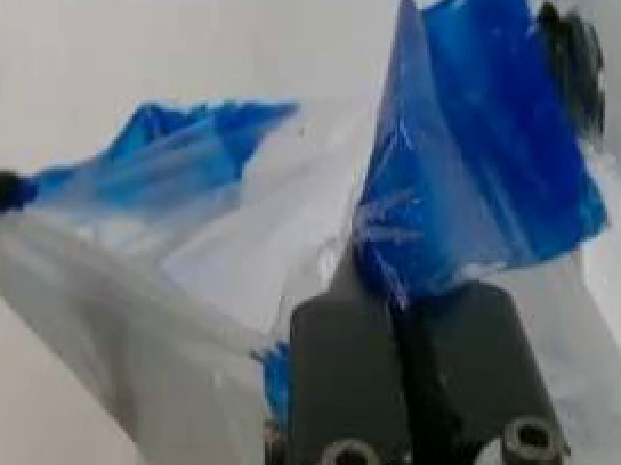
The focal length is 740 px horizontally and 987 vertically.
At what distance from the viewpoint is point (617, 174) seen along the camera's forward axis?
440 millimetres

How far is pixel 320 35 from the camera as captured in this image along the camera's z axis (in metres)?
0.61

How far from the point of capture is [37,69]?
0.87 metres

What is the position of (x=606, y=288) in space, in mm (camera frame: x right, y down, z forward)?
(164, 24, 412)

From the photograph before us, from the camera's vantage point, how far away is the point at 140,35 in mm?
758

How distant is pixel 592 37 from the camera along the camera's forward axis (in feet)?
1.50

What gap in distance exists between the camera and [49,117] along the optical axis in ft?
2.80

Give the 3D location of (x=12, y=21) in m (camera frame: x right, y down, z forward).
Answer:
(-0.367, -0.194, 0.917)

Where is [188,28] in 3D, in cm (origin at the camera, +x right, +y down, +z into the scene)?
(-11.6, -14.4, 71.0)

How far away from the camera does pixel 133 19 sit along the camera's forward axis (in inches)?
30.10

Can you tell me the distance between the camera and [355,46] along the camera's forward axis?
0.59 metres

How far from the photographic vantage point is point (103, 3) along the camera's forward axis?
31.40 inches
